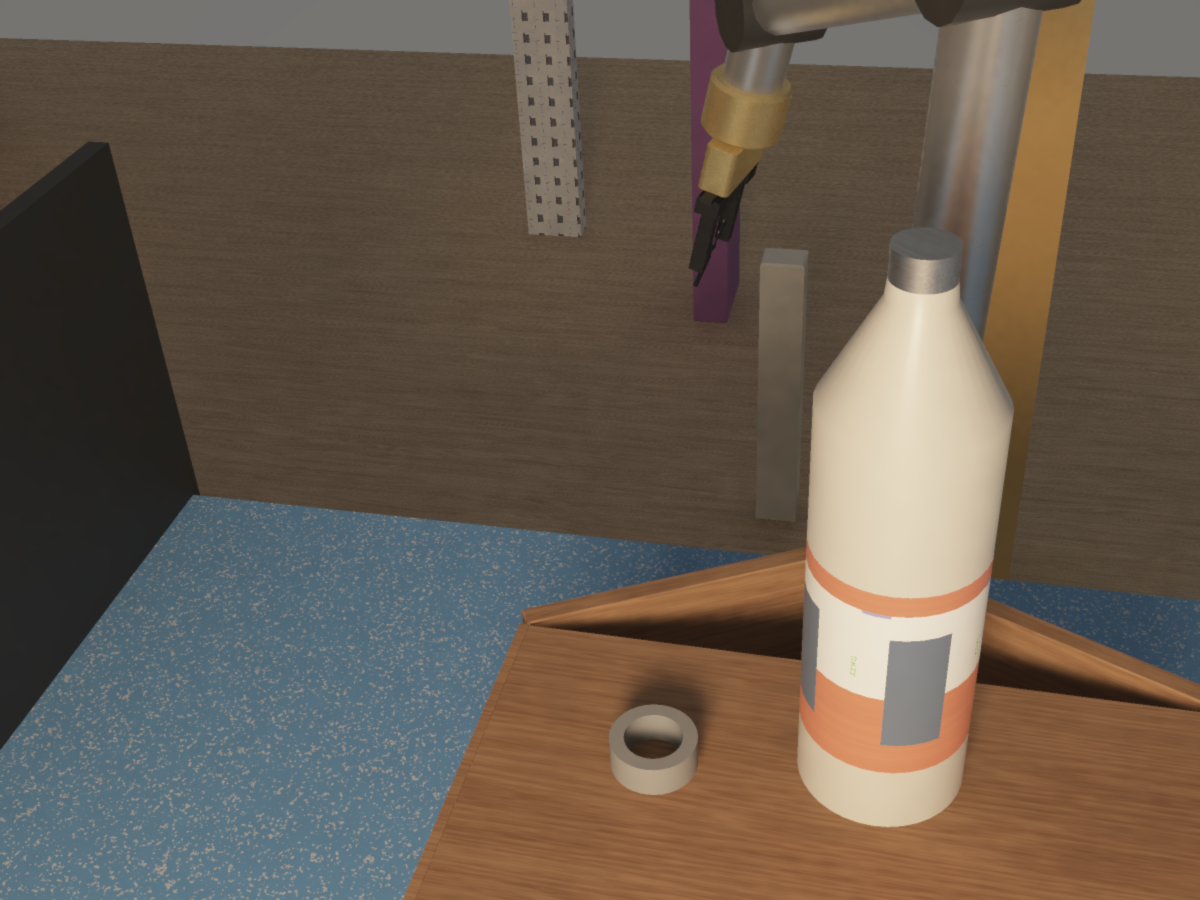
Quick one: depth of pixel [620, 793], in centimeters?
76.5cm

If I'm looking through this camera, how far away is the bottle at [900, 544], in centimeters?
63.3cm

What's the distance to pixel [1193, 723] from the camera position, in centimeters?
78.6cm

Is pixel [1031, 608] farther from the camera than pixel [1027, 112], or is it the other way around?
pixel [1027, 112]

